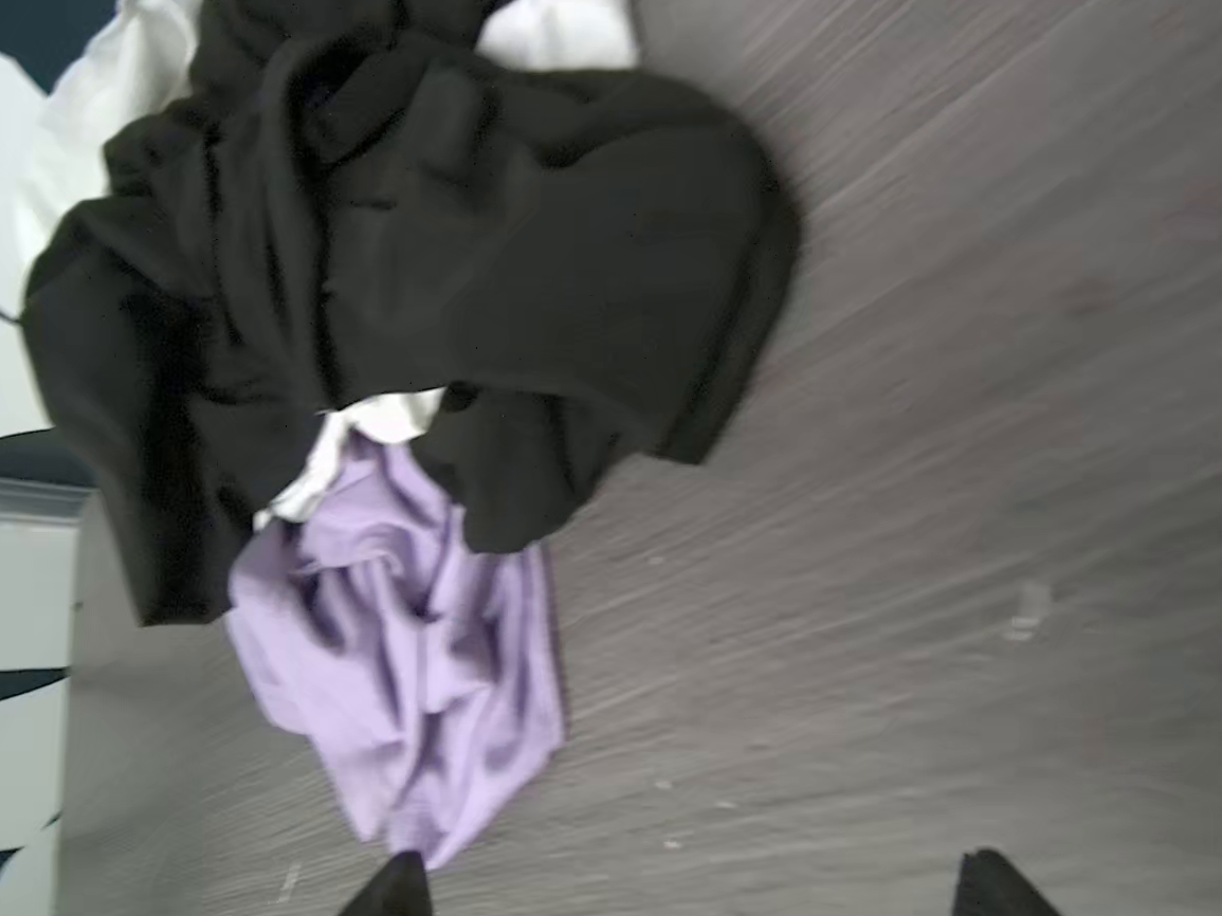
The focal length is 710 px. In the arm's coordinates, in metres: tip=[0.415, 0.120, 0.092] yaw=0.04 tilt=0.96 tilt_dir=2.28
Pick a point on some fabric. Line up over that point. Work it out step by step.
Fabric: pixel (387, 633)
Spot straight below the gripper: (930, 799)
Error right in the picture: about -0.179 m
Error up in the picture: about 0.036 m
Picture right, in the arm's axes = (cos(yaw), sin(yaw)) = (cos(0.04), sin(0.04)) = (0.999, 0.040)
Picture up, in the arm's axes = (-sin(yaw), cos(yaw)) = (-0.040, 0.999)
Move = error right * picture right + error up * picture up = -0.179 * (0.999, 0.040) + 0.036 * (-0.040, 0.999) = (-0.180, 0.029) m
Goal = tip + move = (0.415, 0.120) + (-0.180, 0.029) = (0.235, 0.149) m
Distance to move = sqrt((-0.180)^2 + 0.029^2) = 0.182 m
Lined up to begin with (within 0.02 m)? 0.182 >= 0.02, so no
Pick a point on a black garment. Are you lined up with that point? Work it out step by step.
Black garment: pixel (387, 218)
Spot straight below the gripper: (930, 799)
Error right in the picture: about -0.116 m
Error up in the picture: about 0.142 m
Picture right, in the arm's axes = (cos(yaw), sin(yaw)) = (cos(0.04), sin(0.04)) = (0.999, 0.040)
Picture up, in the arm's axes = (-sin(yaw), cos(yaw)) = (-0.040, 0.999)
Move = error right * picture right + error up * picture up = -0.116 * (0.999, 0.040) + 0.142 * (-0.040, 0.999) = (-0.122, 0.137) m
Goal = tip + move = (0.415, 0.120) + (-0.122, 0.137) = (0.293, 0.257) m
Distance to move = sqrt((-0.122)^2 + 0.137^2) = 0.183 m
Lined up (within 0.02 m)? 0.183 >= 0.02, so no
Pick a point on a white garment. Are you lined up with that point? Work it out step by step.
White garment: pixel (564, 24)
Spot straight below the gripper: (930, 799)
Error right in the picture: about -0.098 m
Error up in the picture: about 0.223 m
Picture right, in the arm's axes = (cos(yaw), sin(yaw)) = (cos(0.04), sin(0.04)) = (0.999, 0.040)
Picture up, in the arm's axes = (-sin(yaw), cos(yaw)) = (-0.040, 0.999)
Move = error right * picture right + error up * picture up = -0.098 * (0.999, 0.040) + 0.223 * (-0.040, 0.999) = (-0.107, 0.219) m
Goal = tip + move = (0.415, 0.120) + (-0.107, 0.219) = (0.308, 0.339) m
Distance to move = sqrt((-0.107)^2 + 0.219^2) = 0.244 m
Lined up (within 0.02 m)? 0.244 >= 0.02, so no
